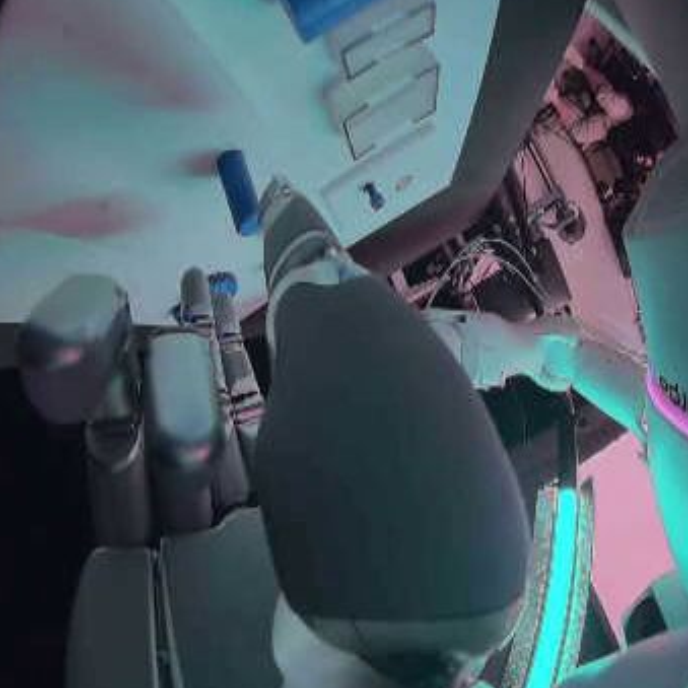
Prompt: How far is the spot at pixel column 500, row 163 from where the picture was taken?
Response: Somewhere near 36.9cm.

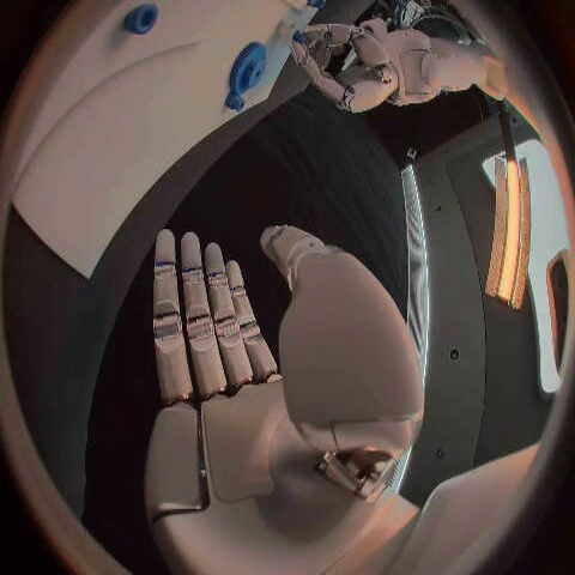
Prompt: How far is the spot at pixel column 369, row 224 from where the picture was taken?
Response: Somewhere near 117.9cm.

